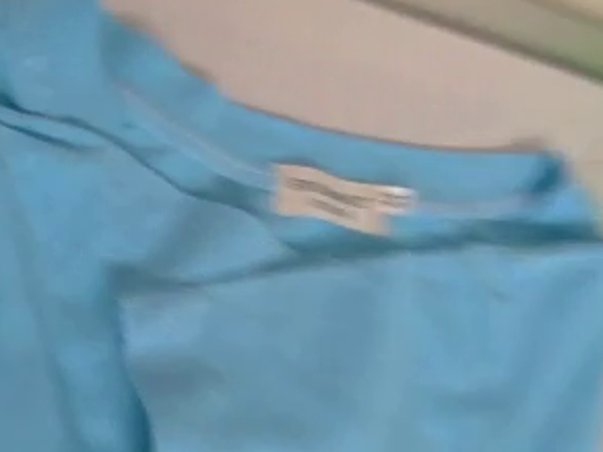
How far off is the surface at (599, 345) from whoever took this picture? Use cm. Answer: Along the camera's viewing axis, the surface at (599, 345) is 33.1 cm out.
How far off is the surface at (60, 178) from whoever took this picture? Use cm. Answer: Along the camera's viewing axis, the surface at (60, 178) is 21.8 cm out.
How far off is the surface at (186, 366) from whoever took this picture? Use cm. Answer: Along the camera's viewing axis, the surface at (186, 366) is 23.3 cm out.
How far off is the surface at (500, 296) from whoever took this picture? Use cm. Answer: Along the camera's viewing axis, the surface at (500, 296) is 30.5 cm out.
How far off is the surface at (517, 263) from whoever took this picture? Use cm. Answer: Along the camera's viewing axis, the surface at (517, 263) is 31.1 cm out.
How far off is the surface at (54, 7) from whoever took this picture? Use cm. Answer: Along the camera's viewing axis, the surface at (54, 7) is 22.3 cm out.
